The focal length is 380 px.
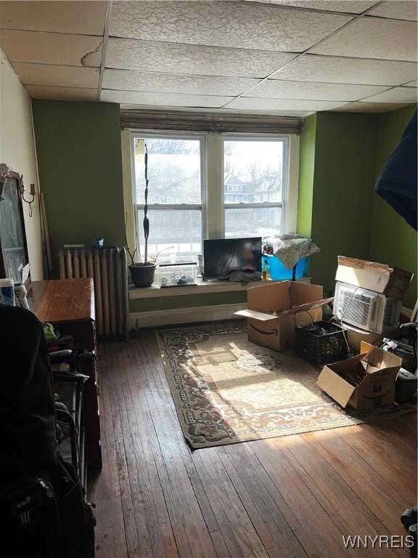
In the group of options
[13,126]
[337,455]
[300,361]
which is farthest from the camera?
[300,361]

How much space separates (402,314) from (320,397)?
1642mm

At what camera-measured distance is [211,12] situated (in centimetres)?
178

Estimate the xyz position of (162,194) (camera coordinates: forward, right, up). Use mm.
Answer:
(4160, -507, 916)

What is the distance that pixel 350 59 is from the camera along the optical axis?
2.45 m

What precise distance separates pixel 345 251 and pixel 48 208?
326 cm

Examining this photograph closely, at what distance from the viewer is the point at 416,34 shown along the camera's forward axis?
2.07 metres

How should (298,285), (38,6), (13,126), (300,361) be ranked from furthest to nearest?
(298,285), (300,361), (13,126), (38,6)

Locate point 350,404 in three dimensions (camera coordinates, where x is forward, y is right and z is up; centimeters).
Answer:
(259, 95, -85)

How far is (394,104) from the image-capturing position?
378 cm

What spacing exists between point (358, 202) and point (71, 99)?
127 inches

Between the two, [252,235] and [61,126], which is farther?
[252,235]

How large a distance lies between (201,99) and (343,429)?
2.90 m

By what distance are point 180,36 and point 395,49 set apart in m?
1.30

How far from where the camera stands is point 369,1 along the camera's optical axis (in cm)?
170

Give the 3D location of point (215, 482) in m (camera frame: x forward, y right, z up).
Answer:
(1.93, 0.03, -1.02)

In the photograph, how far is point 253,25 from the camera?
6.32 feet

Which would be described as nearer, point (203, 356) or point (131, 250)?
point (203, 356)

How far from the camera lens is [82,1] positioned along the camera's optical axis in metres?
1.65

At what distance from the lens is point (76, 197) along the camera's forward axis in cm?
366

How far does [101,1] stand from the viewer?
5.40 feet

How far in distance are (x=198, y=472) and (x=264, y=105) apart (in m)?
3.29

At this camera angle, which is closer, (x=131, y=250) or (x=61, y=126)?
(x=61, y=126)
